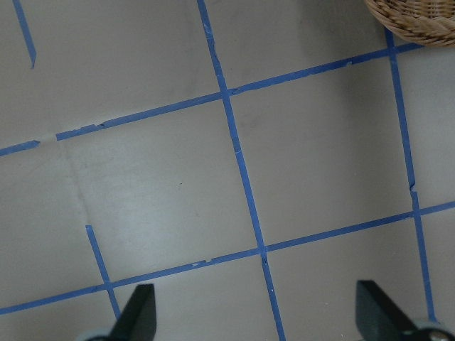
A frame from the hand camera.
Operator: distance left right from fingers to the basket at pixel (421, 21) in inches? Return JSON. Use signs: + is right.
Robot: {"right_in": 9}
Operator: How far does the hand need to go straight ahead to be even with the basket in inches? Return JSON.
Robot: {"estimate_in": 11}
